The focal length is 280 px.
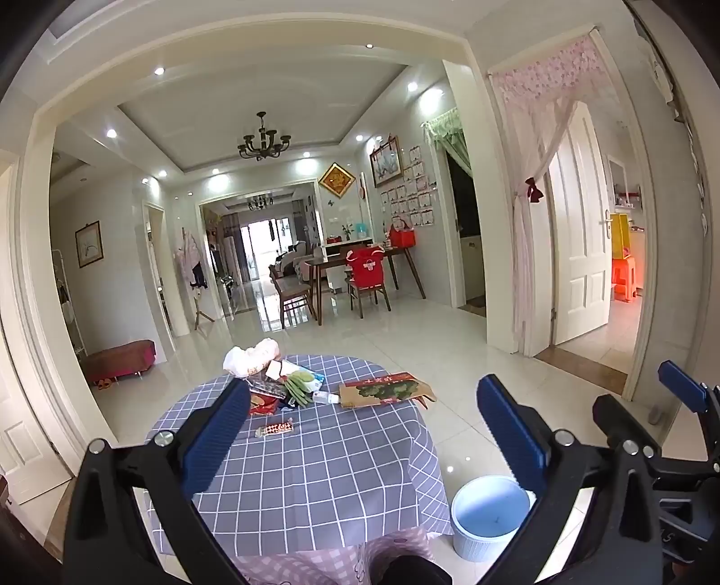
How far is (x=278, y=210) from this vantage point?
539.3 centimetres

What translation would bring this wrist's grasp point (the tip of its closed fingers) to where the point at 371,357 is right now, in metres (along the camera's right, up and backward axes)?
(0.076, -0.454, -2.201)

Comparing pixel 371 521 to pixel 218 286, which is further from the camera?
pixel 218 286

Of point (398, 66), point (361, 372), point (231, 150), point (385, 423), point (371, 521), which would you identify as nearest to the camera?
point (371, 521)

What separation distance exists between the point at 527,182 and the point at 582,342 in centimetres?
139.6

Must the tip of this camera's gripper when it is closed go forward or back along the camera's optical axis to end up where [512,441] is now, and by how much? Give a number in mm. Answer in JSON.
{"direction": "back", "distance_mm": 54}

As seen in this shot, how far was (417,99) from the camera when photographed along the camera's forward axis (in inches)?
113.70

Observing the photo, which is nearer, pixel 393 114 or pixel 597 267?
pixel 597 267

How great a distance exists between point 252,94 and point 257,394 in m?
3.44

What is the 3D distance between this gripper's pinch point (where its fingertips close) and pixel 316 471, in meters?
0.34

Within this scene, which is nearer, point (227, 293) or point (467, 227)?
point (467, 227)

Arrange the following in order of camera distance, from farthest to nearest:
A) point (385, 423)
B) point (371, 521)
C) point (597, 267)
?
1. point (597, 267)
2. point (385, 423)
3. point (371, 521)

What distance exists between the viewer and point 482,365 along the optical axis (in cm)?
187.2

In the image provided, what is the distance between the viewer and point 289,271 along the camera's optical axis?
16.766 feet

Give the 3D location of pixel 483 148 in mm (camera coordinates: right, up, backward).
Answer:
(901, 1142, -1708)

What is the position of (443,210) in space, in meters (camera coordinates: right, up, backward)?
(0.959, 1.074, -3.103)

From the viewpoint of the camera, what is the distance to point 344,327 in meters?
3.18

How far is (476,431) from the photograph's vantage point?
1.24 m

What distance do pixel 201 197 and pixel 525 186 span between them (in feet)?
17.04

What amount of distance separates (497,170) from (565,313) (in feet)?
4.12

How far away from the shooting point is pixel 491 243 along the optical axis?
1918 millimetres

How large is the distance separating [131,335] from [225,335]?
1460mm

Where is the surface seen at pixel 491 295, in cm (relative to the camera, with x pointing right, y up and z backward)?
(103.0, 3.6, -205.9)

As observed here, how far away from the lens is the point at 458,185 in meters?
2.96

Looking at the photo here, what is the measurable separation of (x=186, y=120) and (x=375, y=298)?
12.344 ft

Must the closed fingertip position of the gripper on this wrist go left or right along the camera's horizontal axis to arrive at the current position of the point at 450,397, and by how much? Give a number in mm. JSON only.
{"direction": "right", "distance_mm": 544}

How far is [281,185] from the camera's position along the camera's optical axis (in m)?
4.79
